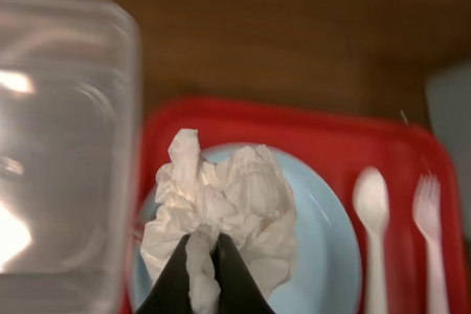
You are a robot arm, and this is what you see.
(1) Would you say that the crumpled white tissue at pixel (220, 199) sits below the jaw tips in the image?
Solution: No.
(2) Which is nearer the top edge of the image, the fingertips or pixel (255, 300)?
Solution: The fingertips are closer to the top edge than pixel (255, 300).
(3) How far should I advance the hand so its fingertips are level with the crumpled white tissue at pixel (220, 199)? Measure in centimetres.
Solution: 1.6 centimetres along the approach axis.
